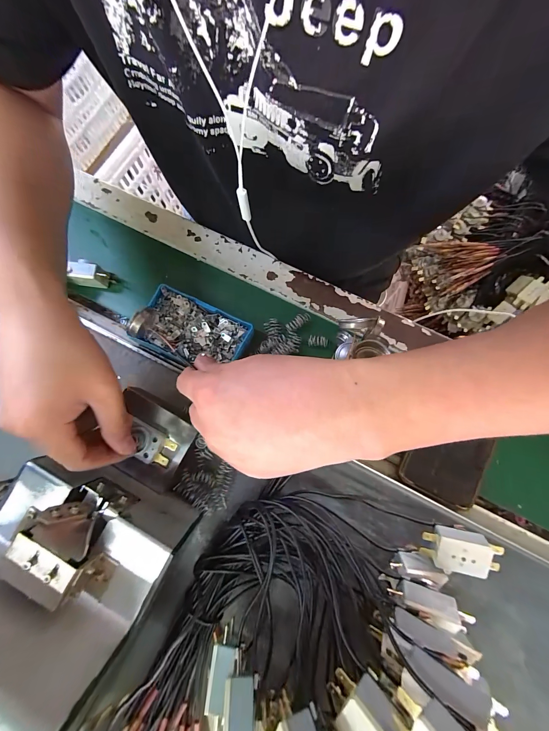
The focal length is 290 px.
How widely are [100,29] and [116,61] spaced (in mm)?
17

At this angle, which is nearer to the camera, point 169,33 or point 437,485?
point 169,33

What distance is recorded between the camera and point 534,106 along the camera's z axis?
0.451 ft

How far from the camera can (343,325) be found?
0.234 m

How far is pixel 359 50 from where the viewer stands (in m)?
0.154

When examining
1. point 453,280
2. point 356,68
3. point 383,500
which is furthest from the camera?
point 453,280

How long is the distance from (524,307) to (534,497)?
1.218 feet

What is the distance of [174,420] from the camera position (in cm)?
26.3

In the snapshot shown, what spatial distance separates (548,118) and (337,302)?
0.209 m

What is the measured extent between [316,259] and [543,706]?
0.459 m

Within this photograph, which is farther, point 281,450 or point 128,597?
point 128,597

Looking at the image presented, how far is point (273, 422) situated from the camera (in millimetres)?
155

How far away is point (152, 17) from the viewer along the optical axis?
0.559ft

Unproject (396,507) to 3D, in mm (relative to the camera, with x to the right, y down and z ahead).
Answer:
(115, 134, 273)

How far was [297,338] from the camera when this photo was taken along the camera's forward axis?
1.065 feet

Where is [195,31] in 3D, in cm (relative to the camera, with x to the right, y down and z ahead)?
(-4.9, -20.5, 17.8)

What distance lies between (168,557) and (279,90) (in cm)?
31.5

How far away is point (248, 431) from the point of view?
0.528 feet

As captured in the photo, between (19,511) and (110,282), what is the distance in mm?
247

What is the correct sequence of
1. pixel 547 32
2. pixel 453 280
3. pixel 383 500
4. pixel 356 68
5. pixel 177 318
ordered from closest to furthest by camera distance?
1. pixel 547 32
2. pixel 356 68
3. pixel 383 500
4. pixel 177 318
5. pixel 453 280

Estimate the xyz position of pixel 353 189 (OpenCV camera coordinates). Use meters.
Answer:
(0.065, -0.145, 0.240)

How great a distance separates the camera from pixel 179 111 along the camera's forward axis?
0.236m

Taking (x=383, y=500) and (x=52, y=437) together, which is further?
(x=383, y=500)
